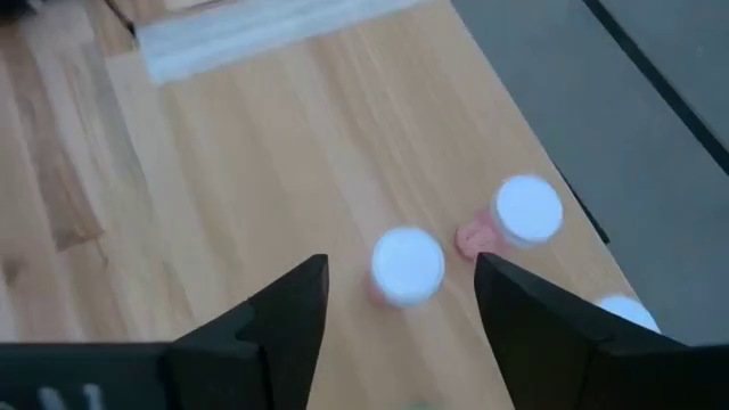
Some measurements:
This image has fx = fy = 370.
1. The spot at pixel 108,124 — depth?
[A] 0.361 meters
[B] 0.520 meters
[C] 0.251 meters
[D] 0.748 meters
[A] 0.361 meters
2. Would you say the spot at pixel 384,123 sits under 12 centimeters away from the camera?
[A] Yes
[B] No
[B] No
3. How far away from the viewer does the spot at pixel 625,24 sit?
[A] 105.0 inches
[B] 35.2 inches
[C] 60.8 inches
[C] 60.8 inches
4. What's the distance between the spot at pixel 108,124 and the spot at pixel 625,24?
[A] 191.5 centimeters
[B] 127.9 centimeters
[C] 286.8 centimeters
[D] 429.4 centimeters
[A] 191.5 centimeters
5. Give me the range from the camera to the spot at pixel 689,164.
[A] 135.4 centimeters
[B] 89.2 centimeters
[A] 135.4 centimeters
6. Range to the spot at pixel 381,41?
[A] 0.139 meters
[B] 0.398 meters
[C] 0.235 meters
[C] 0.235 meters
